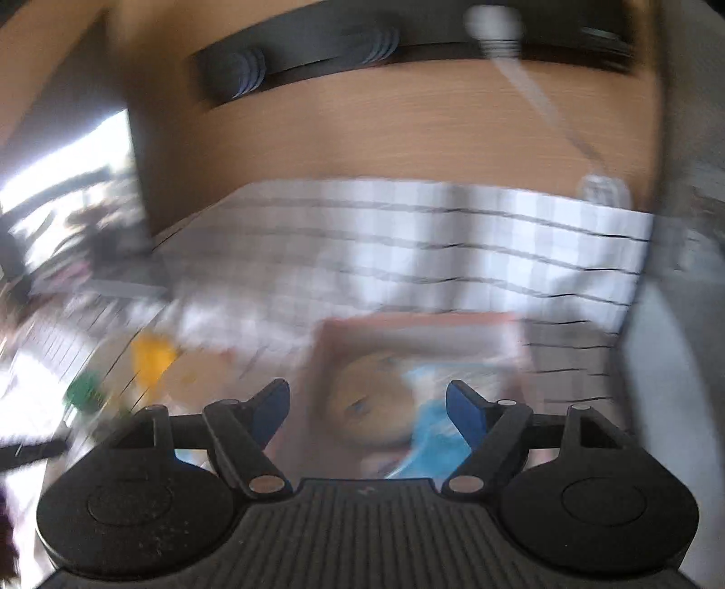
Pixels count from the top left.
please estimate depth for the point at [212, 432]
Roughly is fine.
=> The depth is 3 in.
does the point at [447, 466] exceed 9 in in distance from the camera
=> Nope.
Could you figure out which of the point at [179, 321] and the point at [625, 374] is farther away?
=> That's the point at [179, 321].
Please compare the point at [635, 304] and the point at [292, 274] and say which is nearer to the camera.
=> The point at [635, 304] is closer.
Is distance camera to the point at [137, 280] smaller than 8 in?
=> Nope.
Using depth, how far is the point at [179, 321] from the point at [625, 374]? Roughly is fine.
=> About 22 in, straight-line.
